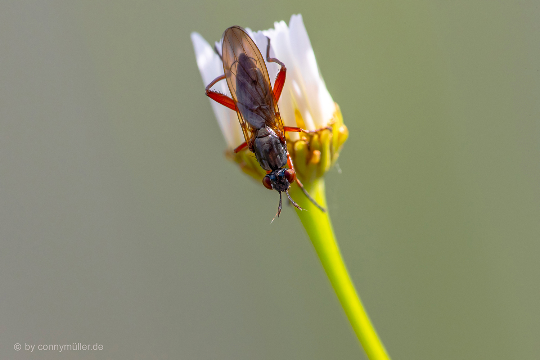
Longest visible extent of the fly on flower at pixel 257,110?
1.0 cm
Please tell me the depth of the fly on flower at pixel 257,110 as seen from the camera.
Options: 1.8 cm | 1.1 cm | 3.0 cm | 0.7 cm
3.0 cm
